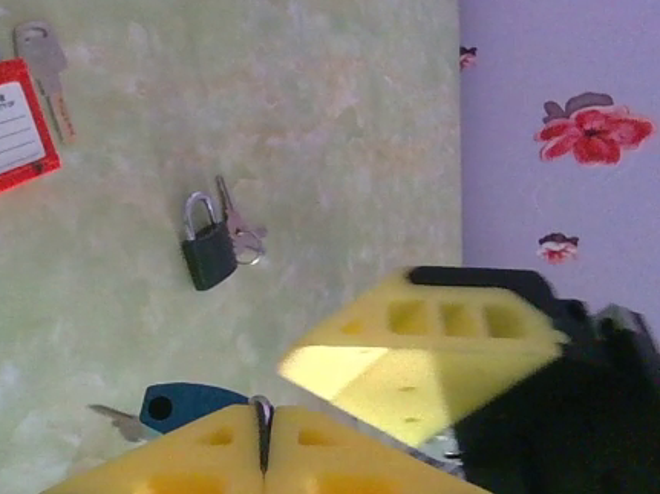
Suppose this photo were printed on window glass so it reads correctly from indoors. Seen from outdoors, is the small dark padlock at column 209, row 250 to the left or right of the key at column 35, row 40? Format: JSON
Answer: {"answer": "left"}
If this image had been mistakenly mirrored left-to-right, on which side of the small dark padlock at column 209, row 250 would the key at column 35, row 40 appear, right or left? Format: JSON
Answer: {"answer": "right"}
